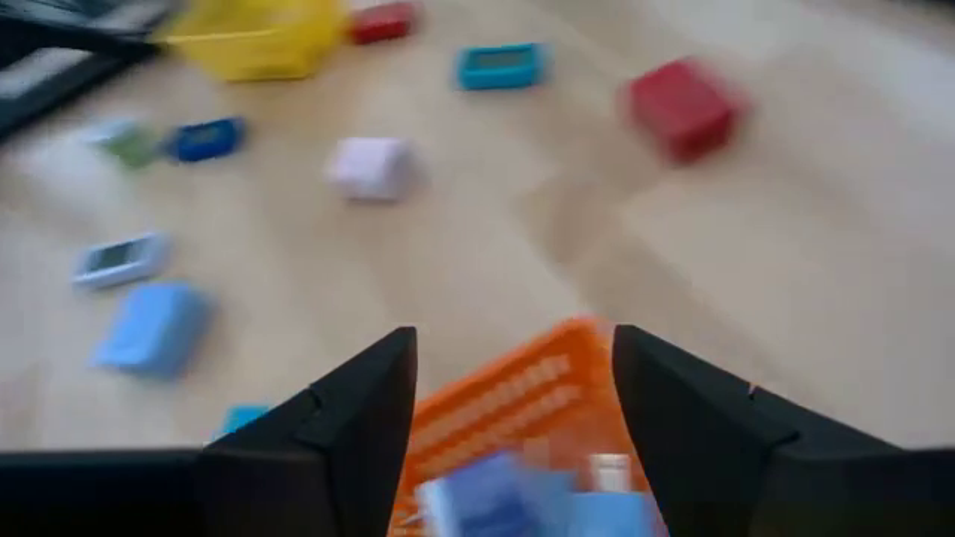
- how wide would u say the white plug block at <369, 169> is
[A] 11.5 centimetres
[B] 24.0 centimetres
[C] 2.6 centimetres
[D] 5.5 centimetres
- D
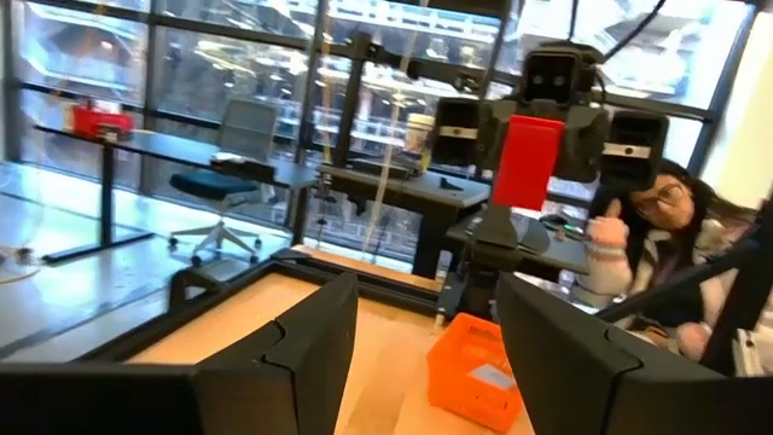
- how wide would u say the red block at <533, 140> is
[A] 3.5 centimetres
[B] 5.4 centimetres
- A
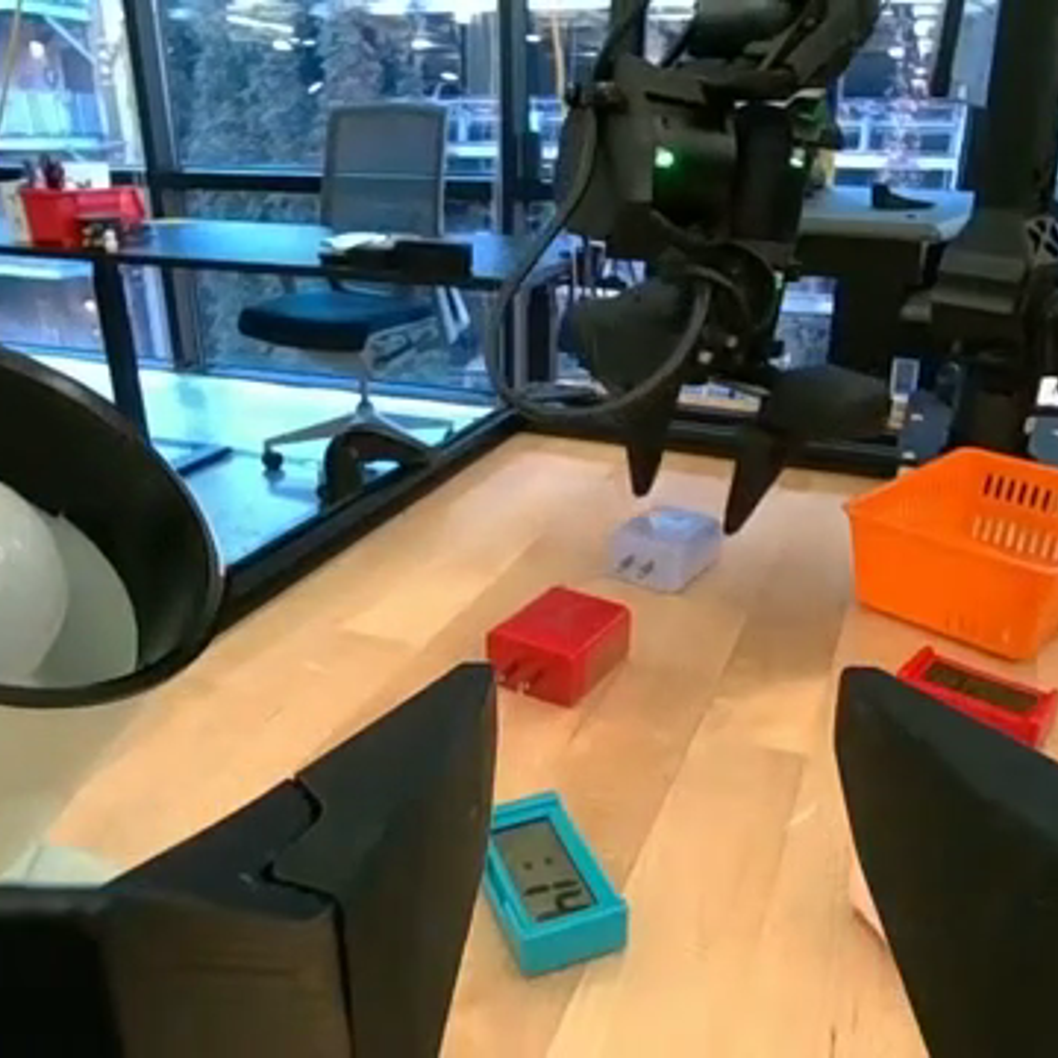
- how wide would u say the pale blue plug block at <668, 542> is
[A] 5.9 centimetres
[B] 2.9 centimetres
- A
